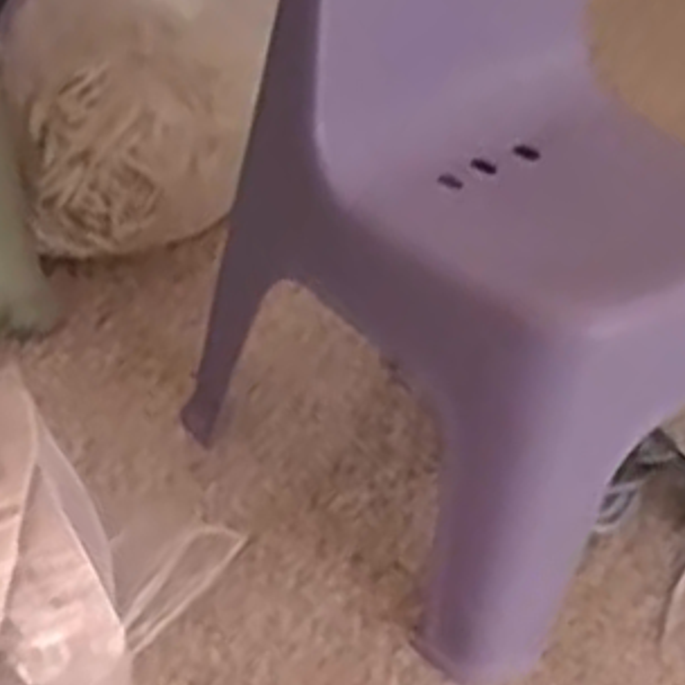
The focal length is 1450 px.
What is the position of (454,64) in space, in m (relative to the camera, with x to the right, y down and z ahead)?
(0.084, -0.212, 1.118)

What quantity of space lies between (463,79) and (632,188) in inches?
6.88

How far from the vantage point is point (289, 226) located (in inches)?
44.16

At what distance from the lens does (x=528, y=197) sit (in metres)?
1.173

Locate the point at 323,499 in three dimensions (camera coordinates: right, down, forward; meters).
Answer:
(-0.017, 0.136, 1.253)

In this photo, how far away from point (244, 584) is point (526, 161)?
408mm

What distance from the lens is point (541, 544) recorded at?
1075 mm

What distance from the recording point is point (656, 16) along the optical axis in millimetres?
2059

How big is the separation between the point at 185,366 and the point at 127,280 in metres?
0.114

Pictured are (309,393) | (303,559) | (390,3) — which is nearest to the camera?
(390,3)

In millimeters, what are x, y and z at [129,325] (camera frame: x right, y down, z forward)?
(-204, -16, 1372)

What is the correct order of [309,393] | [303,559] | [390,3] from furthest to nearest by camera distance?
[309,393] → [303,559] → [390,3]

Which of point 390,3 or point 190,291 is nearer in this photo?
point 390,3

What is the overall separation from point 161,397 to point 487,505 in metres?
0.384

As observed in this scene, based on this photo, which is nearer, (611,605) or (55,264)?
(611,605)

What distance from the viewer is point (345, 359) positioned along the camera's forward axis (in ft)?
4.543

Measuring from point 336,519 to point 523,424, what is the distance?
26.0 centimetres

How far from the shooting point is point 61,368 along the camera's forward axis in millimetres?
1323

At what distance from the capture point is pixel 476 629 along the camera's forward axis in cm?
108.7

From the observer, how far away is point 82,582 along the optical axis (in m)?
0.856

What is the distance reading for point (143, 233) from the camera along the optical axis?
1379 mm

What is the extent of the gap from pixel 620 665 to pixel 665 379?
25.7cm
